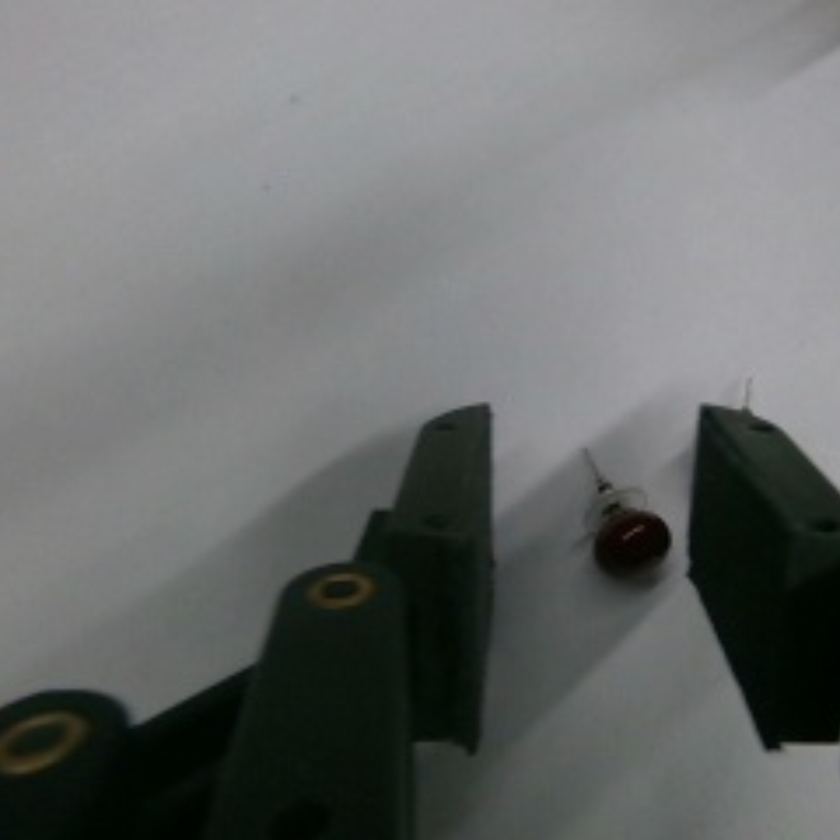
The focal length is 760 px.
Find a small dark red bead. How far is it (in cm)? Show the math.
Pixel: (635, 537)
Edges: (596, 544), (670, 544)
Size in pixels = 670 − 596 = 74 px
Physical size ≈ 1.2 cm
Distance = focal length × physical size ÷ size in pixels = 760 × 1.2 ÷ 74 = 12.3 cm
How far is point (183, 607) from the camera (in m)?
0.11
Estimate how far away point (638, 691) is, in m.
0.12
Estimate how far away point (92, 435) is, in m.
0.12
